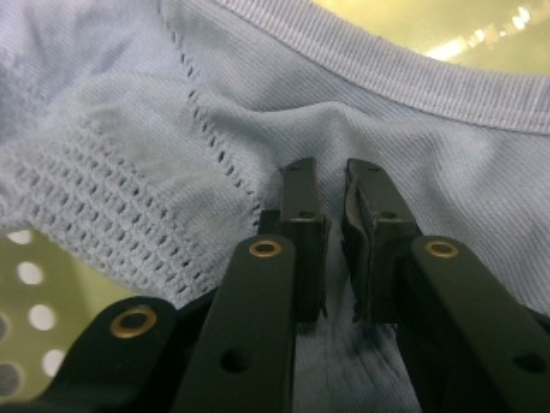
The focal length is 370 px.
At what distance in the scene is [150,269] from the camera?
107 mm

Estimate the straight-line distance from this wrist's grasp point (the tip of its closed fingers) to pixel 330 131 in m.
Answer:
0.025

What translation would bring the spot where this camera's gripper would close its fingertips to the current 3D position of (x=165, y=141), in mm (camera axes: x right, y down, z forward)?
(-52, -21, 5)

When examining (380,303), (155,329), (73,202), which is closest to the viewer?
(155,329)

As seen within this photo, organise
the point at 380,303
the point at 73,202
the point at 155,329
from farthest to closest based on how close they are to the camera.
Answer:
the point at 73,202
the point at 380,303
the point at 155,329

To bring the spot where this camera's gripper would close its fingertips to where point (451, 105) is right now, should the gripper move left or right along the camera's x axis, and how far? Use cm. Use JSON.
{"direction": "right", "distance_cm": 3.6}

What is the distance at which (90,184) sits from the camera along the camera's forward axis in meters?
0.107

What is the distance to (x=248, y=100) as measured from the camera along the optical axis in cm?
11.7

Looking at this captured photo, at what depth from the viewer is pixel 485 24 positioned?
0.398 feet

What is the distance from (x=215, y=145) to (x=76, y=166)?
3.9cm

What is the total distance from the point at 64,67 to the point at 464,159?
0.127m

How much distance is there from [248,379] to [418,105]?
97mm

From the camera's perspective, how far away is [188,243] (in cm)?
10.7

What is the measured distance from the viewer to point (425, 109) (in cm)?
11.4

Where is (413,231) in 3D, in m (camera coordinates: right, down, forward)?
(0.030, 0.005, 0.079)

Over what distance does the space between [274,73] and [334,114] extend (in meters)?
0.022

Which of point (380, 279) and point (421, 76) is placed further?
point (421, 76)

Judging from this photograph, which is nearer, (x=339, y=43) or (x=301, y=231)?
(x=301, y=231)

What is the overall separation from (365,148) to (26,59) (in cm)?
10.8

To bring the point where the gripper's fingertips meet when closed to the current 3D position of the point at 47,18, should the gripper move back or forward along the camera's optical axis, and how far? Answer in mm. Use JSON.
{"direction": "forward", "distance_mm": 21}

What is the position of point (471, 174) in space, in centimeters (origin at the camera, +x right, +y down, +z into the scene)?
(6.1, -1.0, 11.0)

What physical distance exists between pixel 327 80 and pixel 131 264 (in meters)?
0.078

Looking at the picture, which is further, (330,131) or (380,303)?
(330,131)

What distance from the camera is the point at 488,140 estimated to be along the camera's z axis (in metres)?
0.110

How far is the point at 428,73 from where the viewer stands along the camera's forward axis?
0.366 ft

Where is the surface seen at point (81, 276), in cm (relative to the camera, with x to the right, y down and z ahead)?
(-6.8, 2.5, 13.7)

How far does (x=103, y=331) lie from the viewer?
0.063 meters
